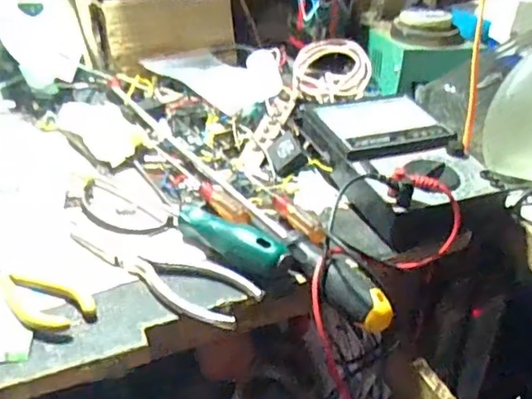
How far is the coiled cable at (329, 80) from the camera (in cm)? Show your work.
Edges: (292, 71), (371, 71)
True span across the line of sight ≈ 8.9 cm
Apparent span = 371 - 292 = 79 px
Focal length ≈ 580 px
Distance = focal length * true span / apparent span = 580 * 8.9 / 79 = 65.3 cm
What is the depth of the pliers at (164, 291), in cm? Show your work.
Edges: (70, 235), (262, 299)
True span across the line of sight ≈ 13.8 cm
Apparent span = sqrt((262 - 70)^2 + (299 - 235)^2) = 202 px
Distance = focal length * true span / apparent span = 580 * 13.8 / 202 = 39.6 cm
